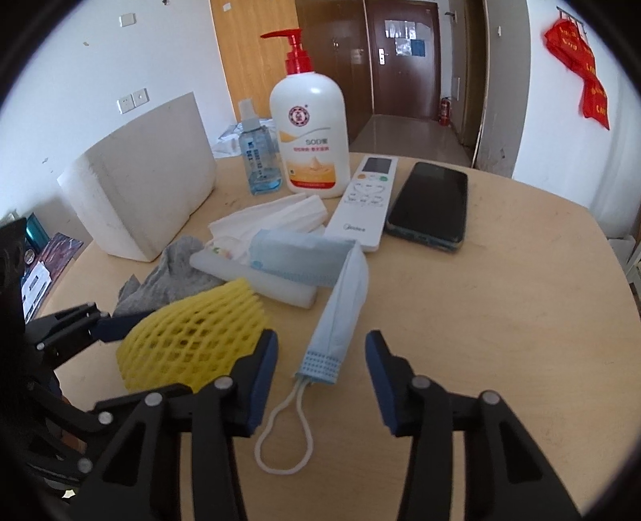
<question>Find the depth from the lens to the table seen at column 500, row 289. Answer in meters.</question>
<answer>About 0.171 m from the camera.</answer>
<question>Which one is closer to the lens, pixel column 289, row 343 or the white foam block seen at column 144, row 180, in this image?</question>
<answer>Pixel column 289, row 343.</answer>
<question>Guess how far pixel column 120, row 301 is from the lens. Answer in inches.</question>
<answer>Pixel column 120, row 301 sits about 6.6 in away.</answer>
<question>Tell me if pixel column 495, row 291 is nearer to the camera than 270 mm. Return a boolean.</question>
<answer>true</answer>
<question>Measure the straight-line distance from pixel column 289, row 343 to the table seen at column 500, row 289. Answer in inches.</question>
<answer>Somewhere around 7.2 in.</answer>
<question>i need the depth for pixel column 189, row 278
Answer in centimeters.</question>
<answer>That's 18.2 cm.</answer>
